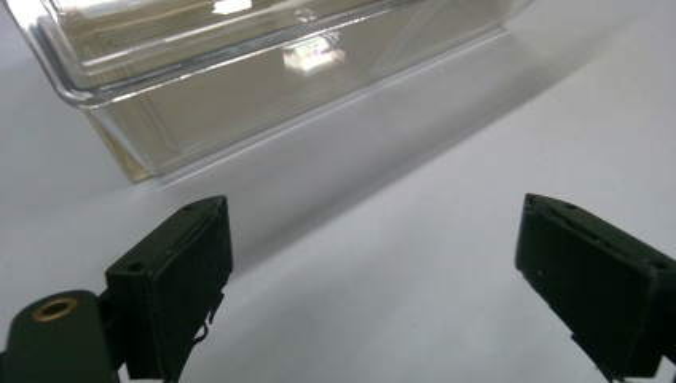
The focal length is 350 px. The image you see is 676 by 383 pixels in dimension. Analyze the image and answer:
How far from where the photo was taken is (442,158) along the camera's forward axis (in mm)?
178

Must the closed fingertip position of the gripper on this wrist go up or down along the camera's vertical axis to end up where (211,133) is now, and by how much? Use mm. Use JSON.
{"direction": "up", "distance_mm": 33}

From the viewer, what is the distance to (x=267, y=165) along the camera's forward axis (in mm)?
169

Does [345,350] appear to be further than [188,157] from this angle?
No

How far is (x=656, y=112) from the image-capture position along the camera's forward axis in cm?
20.7

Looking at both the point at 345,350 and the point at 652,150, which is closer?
the point at 345,350

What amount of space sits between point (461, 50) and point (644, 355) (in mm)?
215

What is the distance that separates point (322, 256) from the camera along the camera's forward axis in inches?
5.68

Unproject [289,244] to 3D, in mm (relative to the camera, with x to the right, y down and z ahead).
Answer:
(-21, 22, 146)

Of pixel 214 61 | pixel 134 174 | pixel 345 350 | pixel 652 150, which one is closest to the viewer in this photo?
pixel 214 61

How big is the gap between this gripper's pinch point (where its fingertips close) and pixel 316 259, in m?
0.041

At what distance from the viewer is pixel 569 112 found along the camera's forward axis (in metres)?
0.203

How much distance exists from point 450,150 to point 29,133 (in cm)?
21.3

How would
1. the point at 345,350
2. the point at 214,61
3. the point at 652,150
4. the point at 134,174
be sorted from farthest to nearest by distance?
the point at 652,150 > the point at 134,174 > the point at 345,350 > the point at 214,61

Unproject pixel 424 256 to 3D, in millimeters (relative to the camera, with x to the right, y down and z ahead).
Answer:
(37, 27, 147)

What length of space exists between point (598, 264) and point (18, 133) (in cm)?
23.8

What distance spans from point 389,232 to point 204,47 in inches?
4.02

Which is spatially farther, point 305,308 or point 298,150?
point 298,150

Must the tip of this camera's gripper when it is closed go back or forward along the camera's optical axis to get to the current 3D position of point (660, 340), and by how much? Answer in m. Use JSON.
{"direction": "back", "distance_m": 0.051}

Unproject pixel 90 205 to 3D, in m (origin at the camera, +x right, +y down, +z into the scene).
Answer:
(-0.109, 0.006, 0.151)

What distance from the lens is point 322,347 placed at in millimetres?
124

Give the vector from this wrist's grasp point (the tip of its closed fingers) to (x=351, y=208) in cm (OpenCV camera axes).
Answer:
(-0.4, 0.0, 4.5)

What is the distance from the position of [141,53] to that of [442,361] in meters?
0.132

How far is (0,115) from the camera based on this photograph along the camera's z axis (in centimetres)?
17.5

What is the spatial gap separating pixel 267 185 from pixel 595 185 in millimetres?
163

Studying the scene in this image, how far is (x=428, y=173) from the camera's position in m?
0.172

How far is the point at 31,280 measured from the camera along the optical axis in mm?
131
